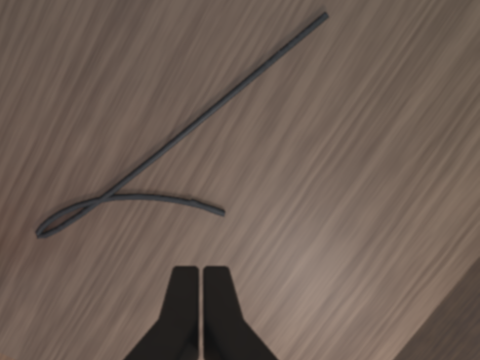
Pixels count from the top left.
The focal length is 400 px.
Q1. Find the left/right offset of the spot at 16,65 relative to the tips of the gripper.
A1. Left: 7.0 in

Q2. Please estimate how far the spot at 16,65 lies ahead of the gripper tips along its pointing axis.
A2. 10.9 in

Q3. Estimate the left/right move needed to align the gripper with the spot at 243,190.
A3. Right: 1.8 in

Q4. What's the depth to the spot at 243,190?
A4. 16.4 in

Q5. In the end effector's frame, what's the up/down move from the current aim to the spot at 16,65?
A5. Up: 2.7 in

